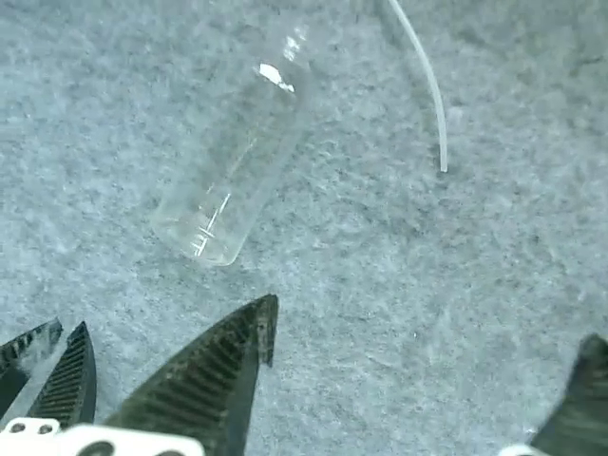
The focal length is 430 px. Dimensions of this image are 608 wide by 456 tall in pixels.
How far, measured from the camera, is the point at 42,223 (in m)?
0.229

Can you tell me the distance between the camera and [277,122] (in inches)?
8.23

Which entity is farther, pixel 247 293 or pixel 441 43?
pixel 247 293

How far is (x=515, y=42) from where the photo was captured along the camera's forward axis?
0.194 metres

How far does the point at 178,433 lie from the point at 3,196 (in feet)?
0.703

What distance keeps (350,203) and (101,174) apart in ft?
0.423

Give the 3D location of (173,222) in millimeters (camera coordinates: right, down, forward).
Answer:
(-73, -3, 222)

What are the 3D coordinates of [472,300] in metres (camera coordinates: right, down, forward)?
(0.078, 0.036, 0.212)

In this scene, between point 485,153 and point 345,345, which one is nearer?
point 485,153

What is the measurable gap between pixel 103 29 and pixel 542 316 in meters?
0.257

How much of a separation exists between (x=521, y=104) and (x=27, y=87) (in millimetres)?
243

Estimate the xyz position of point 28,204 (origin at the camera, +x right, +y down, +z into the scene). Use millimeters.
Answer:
(-152, -13, 228)

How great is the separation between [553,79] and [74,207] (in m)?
0.243

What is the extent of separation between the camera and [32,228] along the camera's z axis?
0.754 ft

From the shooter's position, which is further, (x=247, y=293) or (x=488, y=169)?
(x=247, y=293)

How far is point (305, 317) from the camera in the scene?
22.2 centimetres

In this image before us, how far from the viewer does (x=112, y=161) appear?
0.722 feet

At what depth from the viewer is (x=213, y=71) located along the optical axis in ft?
0.685

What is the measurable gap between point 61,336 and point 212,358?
0.597 feet

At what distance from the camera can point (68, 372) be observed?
0.658 feet

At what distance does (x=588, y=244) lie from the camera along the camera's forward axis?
0.203 m
